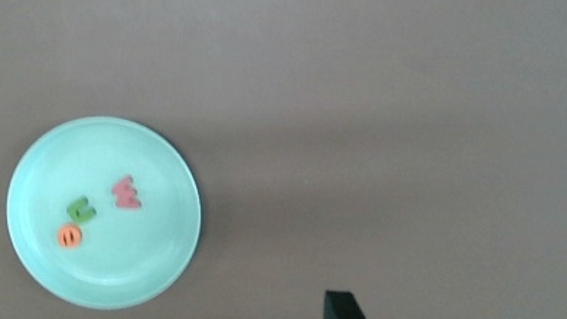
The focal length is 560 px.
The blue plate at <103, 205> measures 19.7 cm across.
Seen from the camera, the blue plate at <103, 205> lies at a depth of 58.7 cm.
